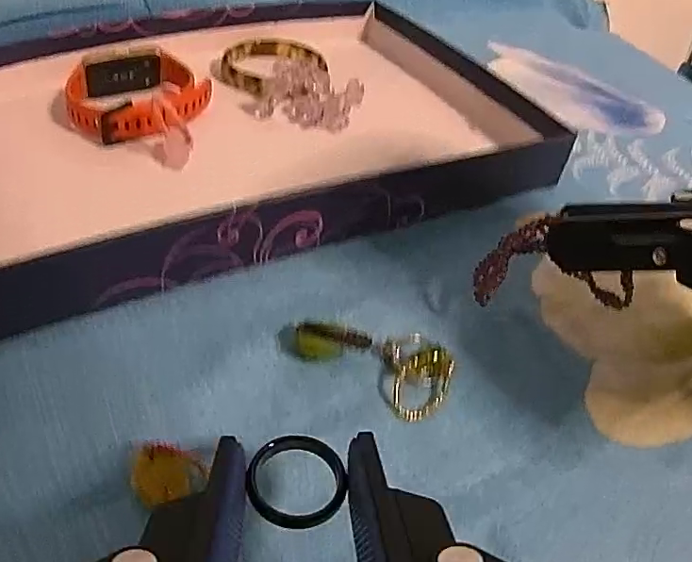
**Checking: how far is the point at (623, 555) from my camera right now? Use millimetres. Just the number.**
148

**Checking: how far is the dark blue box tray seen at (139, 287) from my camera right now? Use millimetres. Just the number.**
184

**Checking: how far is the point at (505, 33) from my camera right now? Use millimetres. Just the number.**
465

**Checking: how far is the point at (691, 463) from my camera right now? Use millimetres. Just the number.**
176

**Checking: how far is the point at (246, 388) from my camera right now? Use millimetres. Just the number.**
171

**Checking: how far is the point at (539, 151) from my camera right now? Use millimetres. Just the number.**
257

